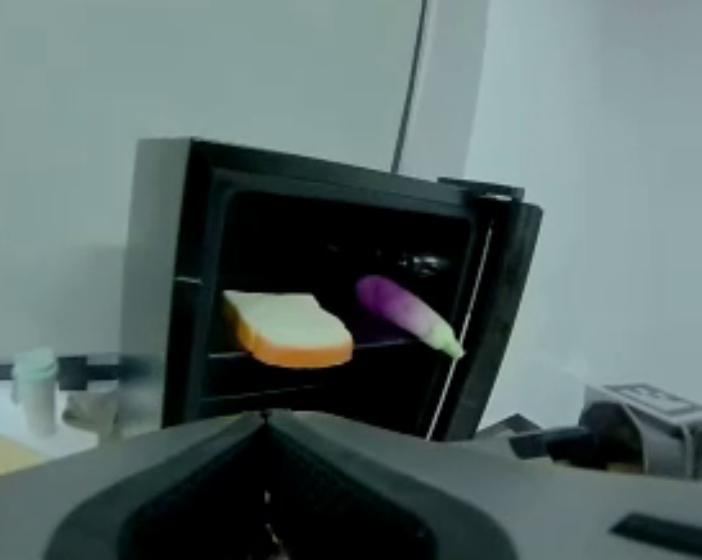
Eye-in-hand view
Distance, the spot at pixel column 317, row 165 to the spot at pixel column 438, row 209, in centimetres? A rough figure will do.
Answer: 17 cm
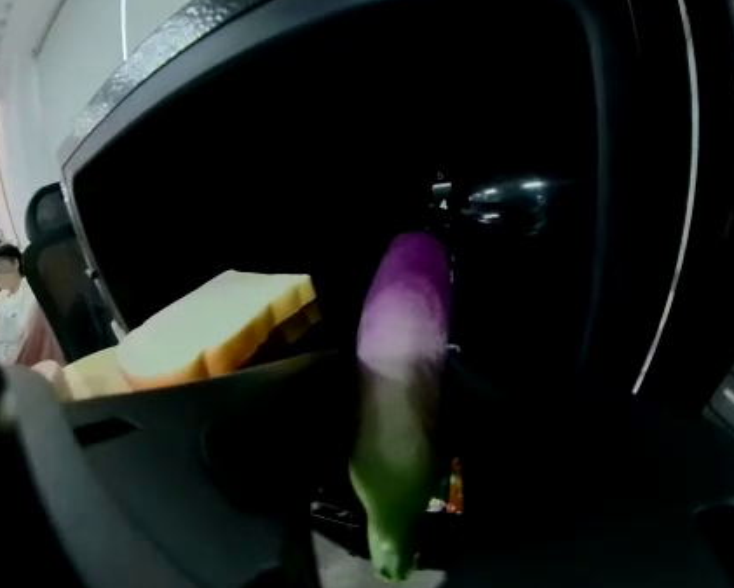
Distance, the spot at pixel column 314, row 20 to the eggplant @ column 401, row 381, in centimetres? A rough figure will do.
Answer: 12 cm
